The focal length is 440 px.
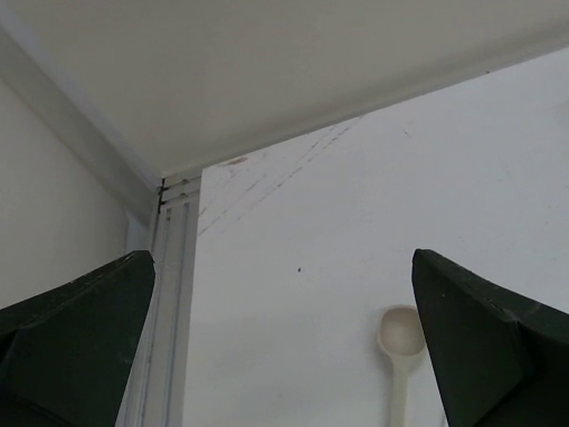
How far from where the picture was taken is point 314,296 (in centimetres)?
45.1

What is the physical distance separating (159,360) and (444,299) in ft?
1.44

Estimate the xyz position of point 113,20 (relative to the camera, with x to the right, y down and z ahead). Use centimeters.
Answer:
(-19.8, -22.4, 50.8)

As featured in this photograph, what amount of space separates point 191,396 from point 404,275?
0.24m

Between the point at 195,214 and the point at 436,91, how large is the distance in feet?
1.23

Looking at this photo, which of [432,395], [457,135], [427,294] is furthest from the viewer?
[457,135]

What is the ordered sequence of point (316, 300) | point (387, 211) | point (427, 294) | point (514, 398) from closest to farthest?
point (514, 398) → point (427, 294) → point (316, 300) → point (387, 211)

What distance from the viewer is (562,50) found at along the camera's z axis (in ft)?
1.78

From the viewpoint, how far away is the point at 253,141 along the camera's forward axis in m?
0.66

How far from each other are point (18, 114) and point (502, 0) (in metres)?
0.61

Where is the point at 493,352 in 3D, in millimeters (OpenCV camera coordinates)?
(43, 29, 88)

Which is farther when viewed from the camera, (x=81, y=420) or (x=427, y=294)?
(x=427, y=294)

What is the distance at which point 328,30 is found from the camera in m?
0.54

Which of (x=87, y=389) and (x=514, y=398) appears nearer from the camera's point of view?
(x=514, y=398)

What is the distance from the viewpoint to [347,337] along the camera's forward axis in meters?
0.41

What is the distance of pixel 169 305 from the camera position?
533 mm

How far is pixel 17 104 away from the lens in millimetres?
541

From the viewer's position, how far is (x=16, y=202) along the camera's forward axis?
1.620ft

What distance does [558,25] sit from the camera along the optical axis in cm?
55.6

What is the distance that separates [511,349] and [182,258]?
1.720ft

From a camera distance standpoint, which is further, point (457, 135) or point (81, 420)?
point (457, 135)

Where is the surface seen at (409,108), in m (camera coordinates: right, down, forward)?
(0.167, -0.139, 0.576)

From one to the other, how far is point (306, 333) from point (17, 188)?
36.5cm
